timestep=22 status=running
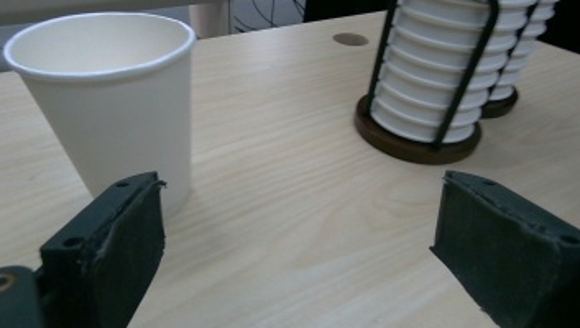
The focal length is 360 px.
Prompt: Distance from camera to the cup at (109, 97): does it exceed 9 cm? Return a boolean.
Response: true

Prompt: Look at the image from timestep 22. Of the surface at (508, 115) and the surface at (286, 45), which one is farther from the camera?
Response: surface at (286, 45)

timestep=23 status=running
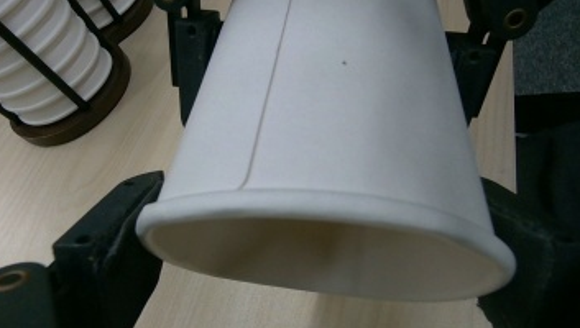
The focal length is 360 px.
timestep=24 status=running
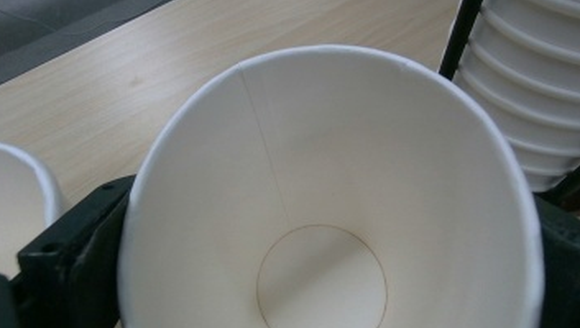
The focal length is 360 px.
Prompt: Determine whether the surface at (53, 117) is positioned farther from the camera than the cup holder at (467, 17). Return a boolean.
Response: true

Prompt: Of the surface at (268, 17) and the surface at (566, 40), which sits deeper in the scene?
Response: surface at (268, 17)

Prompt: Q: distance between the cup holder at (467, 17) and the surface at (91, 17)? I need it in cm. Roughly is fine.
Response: 166

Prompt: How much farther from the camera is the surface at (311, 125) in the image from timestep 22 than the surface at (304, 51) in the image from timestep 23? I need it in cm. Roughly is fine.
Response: 25

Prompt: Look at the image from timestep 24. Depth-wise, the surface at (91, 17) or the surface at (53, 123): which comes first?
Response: surface at (53, 123)

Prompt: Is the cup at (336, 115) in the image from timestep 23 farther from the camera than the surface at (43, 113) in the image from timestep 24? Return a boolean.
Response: false

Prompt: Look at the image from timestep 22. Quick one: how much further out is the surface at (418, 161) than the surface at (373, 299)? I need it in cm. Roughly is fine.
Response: 9

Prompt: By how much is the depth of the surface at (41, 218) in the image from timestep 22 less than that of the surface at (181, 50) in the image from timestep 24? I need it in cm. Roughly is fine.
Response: 8

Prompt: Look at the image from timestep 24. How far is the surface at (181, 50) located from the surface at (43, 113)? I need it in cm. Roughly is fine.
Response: 12

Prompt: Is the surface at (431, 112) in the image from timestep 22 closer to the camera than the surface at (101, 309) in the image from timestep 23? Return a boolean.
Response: false

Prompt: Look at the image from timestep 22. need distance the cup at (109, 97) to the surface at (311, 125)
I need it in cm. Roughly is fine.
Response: 19

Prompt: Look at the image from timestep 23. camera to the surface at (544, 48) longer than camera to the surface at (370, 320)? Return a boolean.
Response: true

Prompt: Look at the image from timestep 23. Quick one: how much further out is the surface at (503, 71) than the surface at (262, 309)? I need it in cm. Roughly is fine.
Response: 4

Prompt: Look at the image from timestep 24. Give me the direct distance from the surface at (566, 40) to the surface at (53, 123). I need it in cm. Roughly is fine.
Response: 31

